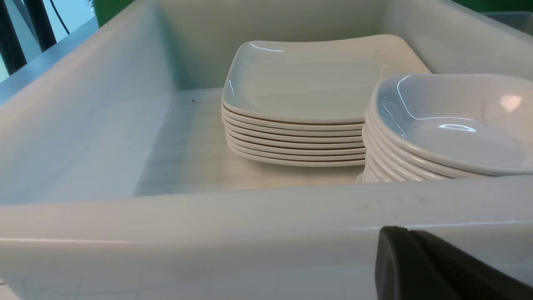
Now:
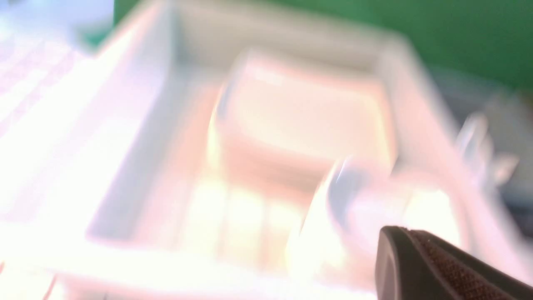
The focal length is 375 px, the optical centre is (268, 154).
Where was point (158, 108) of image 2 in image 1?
[167, 129]
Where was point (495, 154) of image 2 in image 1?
out of view
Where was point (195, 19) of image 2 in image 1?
[183, 34]
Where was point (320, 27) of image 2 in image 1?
out of view
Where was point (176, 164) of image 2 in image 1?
[197, 169]
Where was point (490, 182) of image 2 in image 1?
out of view
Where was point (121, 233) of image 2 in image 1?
hidden
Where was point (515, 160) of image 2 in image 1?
out of view
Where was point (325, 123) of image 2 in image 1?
[350, 82]
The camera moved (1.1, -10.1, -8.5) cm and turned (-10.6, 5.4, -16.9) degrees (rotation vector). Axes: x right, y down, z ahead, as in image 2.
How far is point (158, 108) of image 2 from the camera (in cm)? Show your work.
Match in image 1: (167, 129)
Lens distortion: small
Corrected for the turn = (167, 129) rotated by (10.6, -5.4, 16.9) degrees = (147, 21)
Disparity in y = 21 - 108 = -87 px
Pixels from centre = 21 - 154 = -133 px
Depth = (focal length * move down - pixels from centre * move ahead) / disparity = (375 * (-10.1) - (-133) * (-8.5)) / (-87) = (-3787.5 - 1130.5) / (-87) = -4918 / (-87) = 56.5 cm
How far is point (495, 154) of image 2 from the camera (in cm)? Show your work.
Match in image 1: out of view, so can't triangulate
Estimated depth ≈ 64.7 cm
